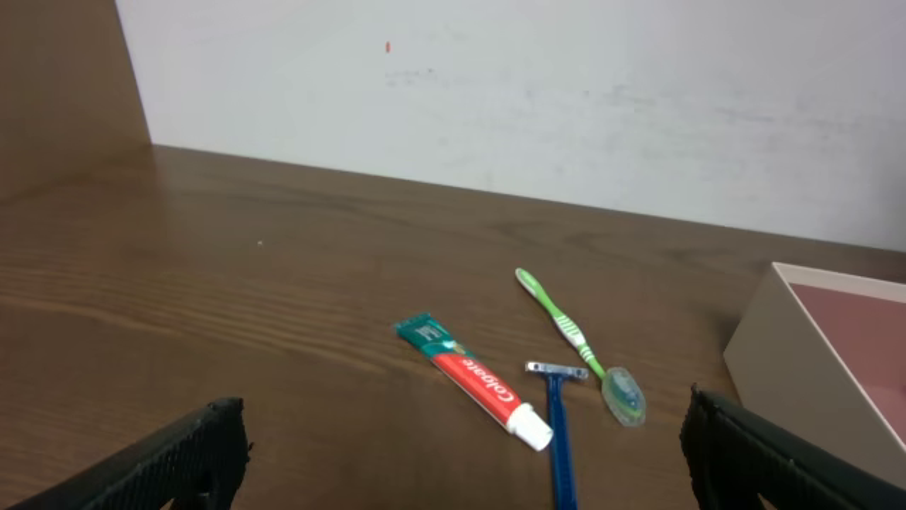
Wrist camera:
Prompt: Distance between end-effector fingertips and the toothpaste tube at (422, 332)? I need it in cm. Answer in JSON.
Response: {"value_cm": 25.8}

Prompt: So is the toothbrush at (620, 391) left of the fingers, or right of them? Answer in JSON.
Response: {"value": "right"}

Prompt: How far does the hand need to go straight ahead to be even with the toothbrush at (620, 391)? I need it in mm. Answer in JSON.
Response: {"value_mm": 170}

